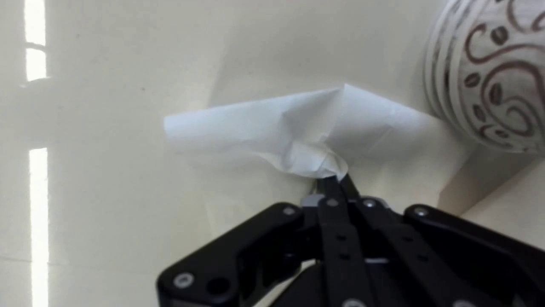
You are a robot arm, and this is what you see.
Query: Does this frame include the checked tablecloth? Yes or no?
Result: no
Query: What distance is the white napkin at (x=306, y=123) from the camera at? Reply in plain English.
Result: It's 15.5 cm away.
